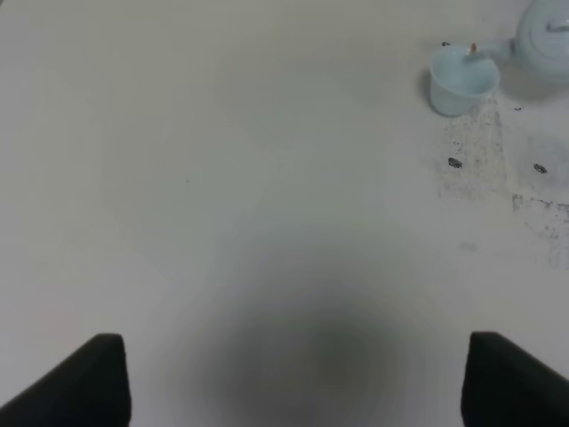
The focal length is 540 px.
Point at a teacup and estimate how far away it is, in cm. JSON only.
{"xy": [460, 78], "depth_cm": 47.8}
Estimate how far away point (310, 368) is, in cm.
35.0
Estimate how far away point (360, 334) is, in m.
0.365
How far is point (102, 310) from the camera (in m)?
0.357
